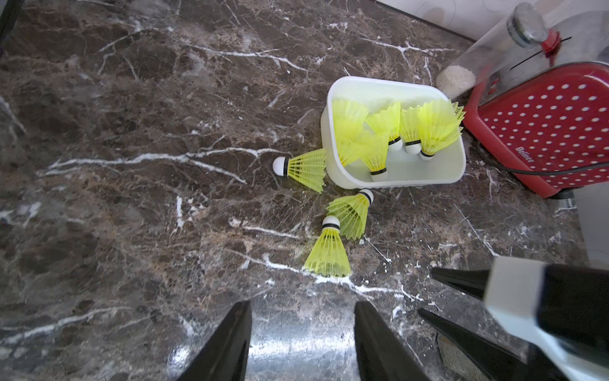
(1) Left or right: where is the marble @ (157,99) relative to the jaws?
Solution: left
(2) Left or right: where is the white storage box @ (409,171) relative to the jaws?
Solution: right
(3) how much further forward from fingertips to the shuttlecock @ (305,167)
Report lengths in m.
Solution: 0.219
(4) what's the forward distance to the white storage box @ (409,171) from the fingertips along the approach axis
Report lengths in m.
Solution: 0.310
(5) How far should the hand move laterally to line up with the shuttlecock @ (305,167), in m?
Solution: 0.006 to the right
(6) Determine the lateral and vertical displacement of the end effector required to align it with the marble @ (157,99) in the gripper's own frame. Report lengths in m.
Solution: 0.205 to the left; 0.059 up
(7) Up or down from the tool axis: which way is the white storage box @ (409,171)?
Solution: down
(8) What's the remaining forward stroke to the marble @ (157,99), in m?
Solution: 0.262
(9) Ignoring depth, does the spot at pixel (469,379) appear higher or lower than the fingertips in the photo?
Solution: lower
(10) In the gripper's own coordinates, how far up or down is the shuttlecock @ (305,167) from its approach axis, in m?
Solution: 0.020 down
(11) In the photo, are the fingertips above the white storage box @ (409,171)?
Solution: no
